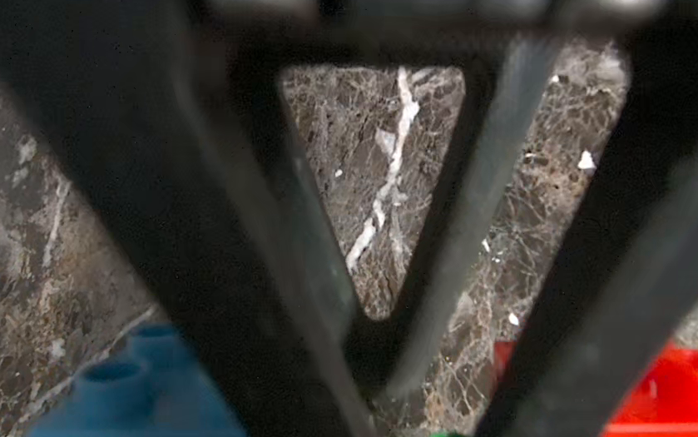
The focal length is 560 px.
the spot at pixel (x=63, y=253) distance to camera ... 27.8cm
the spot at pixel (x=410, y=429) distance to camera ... 19.7cm
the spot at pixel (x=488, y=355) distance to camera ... 19.8cm
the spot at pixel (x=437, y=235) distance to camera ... 10.2cm
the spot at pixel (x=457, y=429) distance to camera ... 19.2cm
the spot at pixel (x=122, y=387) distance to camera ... 7.3cm
